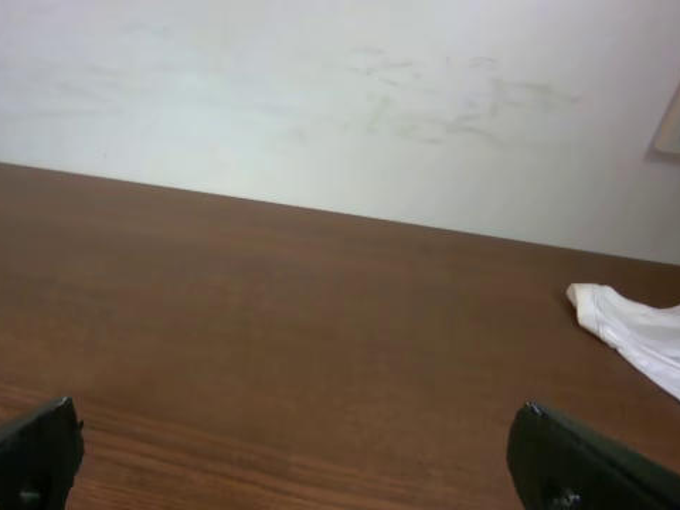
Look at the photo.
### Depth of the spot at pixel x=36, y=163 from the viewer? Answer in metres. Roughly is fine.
0.63 metres

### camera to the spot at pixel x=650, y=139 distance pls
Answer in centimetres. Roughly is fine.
58 centimetres

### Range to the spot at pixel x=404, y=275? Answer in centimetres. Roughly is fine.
51 centimetres

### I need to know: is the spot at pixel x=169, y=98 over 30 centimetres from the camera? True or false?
True

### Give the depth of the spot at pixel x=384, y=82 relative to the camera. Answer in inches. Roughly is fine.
22 inches

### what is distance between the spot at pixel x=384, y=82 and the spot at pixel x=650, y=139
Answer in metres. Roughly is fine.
0.32 metres

